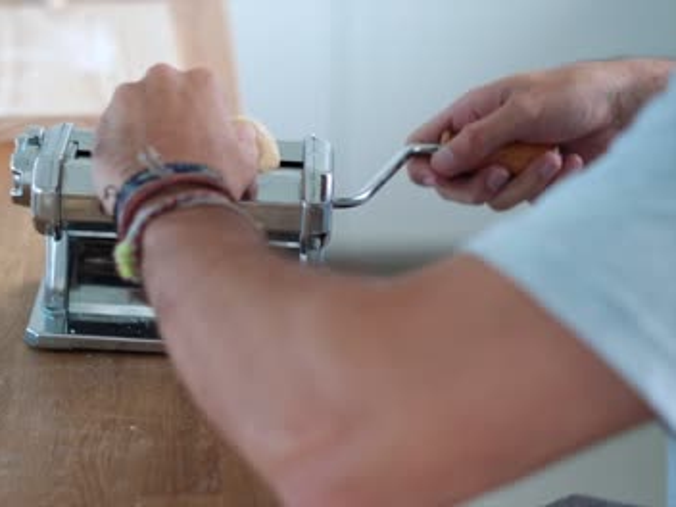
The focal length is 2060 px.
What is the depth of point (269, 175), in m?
1.36
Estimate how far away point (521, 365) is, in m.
1.04
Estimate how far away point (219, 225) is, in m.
1.17
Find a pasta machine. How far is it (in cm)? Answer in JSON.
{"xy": [93, 235], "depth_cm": 138.2}
